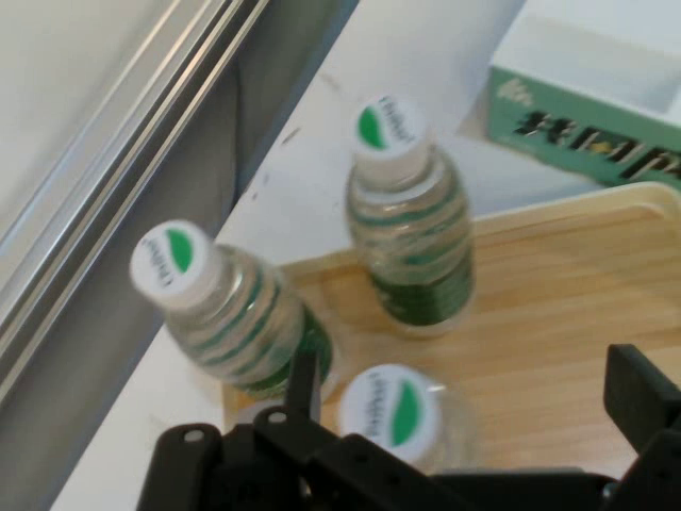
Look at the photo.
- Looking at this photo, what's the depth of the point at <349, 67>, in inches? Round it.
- It's roughly 20 in from the lens.
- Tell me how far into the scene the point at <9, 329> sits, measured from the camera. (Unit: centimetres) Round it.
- It's roughly 50 cm from the lens.
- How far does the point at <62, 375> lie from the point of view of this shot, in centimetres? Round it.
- About 59 cm.
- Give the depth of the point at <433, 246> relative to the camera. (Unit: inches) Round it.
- Depth: 12 in.
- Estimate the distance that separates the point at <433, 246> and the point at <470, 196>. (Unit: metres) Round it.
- Somewhere around 0.16 m.
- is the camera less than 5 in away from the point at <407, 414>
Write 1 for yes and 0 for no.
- 0
